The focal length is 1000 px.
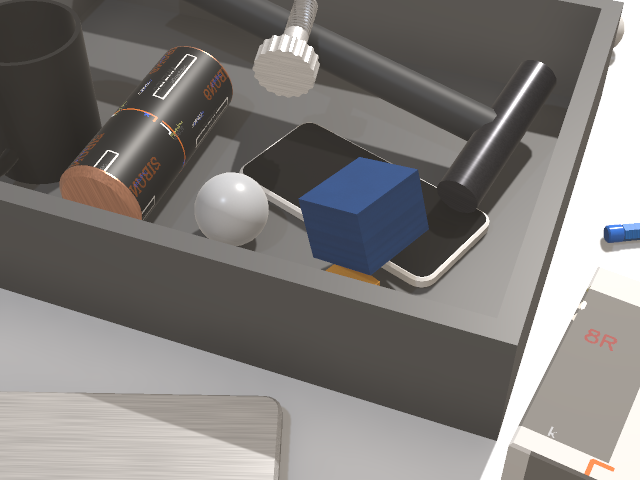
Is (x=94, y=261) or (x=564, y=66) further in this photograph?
(x=564, y=66)

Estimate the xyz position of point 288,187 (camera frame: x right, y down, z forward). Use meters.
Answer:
(-0.019, -0.032, 0.611)

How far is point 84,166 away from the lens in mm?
559

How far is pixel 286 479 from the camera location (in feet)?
1.58

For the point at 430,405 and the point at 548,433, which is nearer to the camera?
the point at 548,433

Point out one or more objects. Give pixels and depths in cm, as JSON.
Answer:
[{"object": "block", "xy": [364, 214], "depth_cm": 50.8}, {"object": "ball", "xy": [231, 209], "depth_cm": 55.7}]

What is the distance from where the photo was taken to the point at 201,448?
1.571ft

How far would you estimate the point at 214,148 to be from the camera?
651 millimetres

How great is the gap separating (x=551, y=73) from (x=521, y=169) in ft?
0.20

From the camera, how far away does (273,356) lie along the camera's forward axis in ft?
1.69

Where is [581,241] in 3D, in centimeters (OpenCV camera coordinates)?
(15.5, 0.1, 59.3)

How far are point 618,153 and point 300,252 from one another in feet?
0.74

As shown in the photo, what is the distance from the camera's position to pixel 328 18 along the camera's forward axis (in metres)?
0.72

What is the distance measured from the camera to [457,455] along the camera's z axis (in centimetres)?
48.9

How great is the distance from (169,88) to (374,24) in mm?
173

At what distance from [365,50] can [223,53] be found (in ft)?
0.46

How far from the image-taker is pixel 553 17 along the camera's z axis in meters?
0.65

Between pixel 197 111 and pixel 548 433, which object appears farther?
pixel 197 111
